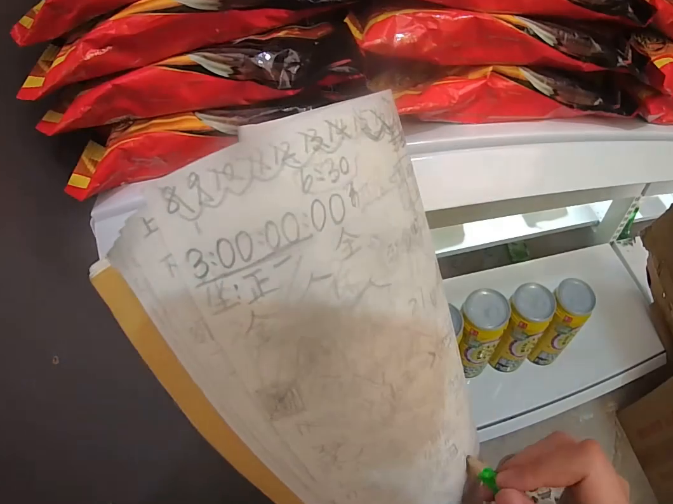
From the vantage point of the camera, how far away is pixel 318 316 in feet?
0.35

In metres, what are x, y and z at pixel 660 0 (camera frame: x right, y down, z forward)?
(0.181, -0.155, 0.131)

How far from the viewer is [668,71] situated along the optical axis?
0.509ft

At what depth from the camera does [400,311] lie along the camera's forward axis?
0.12 meters

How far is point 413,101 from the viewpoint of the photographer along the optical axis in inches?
7.07

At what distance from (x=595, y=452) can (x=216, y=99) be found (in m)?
0.23

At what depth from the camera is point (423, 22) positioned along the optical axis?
0.15 meters

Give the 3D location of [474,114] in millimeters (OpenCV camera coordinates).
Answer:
(75, -78, 198)

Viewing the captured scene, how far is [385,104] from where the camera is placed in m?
0.11

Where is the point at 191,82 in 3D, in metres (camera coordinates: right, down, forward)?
(-0.072, -0.081, 0.166)

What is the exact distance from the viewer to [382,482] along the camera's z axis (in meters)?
0.14

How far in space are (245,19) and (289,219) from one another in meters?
0.12

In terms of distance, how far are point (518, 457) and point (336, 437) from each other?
8.6 centimetres

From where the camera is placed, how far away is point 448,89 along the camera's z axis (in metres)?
0.18

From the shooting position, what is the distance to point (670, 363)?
0.63 metres
